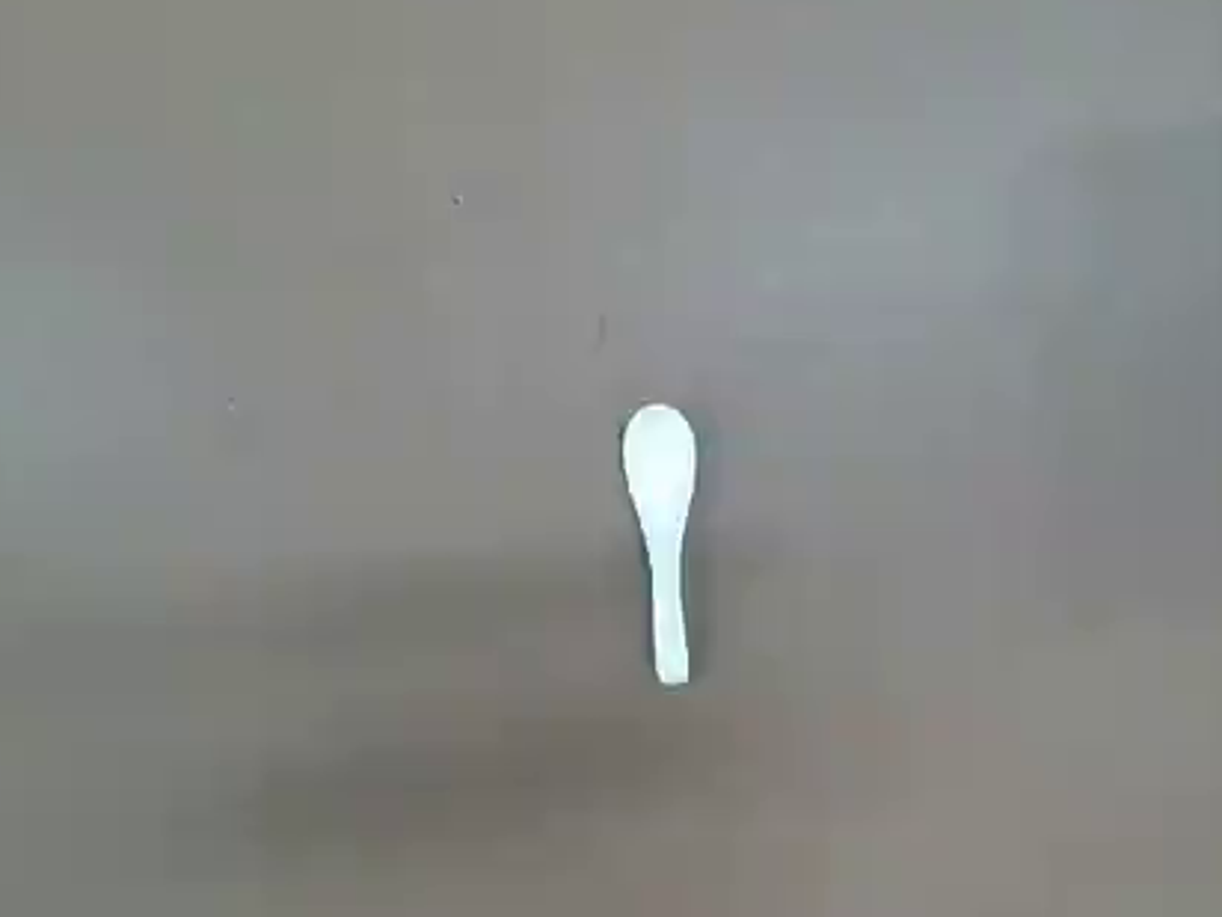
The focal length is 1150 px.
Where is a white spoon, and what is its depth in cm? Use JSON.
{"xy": [659, 446], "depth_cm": 58.8}
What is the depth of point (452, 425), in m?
0.594
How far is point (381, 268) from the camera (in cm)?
58.1
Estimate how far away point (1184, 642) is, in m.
0.614
